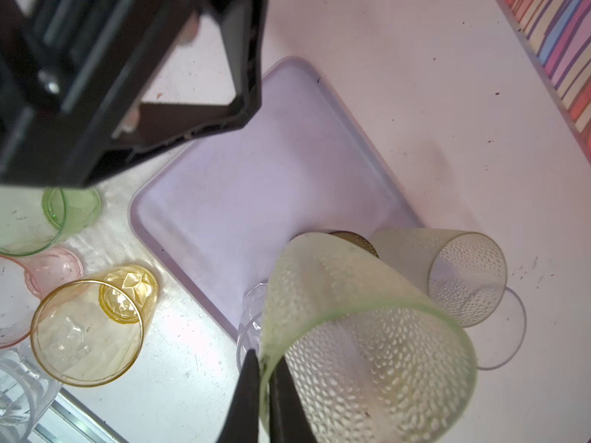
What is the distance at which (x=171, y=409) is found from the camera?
0.285m

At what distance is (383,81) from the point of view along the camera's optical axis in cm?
32.7

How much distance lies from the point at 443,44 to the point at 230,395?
498mm

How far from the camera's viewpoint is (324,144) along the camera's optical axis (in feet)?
1.015

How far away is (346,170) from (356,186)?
0.024m

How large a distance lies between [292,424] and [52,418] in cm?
37.1

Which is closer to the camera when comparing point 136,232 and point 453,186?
point 136,232

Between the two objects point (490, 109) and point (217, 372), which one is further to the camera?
point (490, 109)

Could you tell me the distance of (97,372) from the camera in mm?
188

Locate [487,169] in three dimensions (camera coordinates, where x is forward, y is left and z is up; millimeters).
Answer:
(382, -262, 67)

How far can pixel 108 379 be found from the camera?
182mm

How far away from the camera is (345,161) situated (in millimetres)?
319

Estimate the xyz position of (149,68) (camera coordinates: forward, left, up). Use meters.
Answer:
(0.048, 0.030, 0.030)

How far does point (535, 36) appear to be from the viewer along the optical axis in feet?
1.300

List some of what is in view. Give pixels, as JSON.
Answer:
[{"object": "pale green glass", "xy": [361, 326]}, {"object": "yellow glass", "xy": [89, 326]}]

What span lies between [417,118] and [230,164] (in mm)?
248

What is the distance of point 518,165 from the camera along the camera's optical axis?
1.300 feet

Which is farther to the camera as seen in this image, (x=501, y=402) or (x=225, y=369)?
(x=501, y=402)
